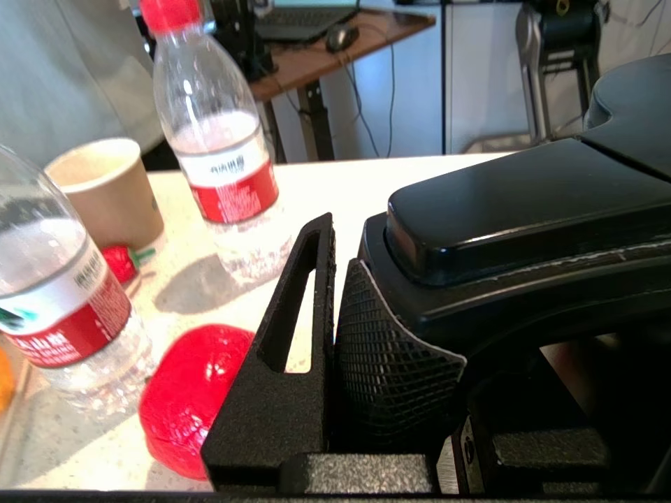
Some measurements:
Query: how far apart the tan paper cup at (x=104, y=188) and the spot at (x=651, y=188)
Result: Around 37.1 cm
Query: how far away is the spot at (x=440, y=332) from the spot at (x=189, y=79)
Result: Around 26.8 cm
Query: does the camera sit more than 10 cm from the spot at (x=504, y=287)
Return a boolean.
Result: False
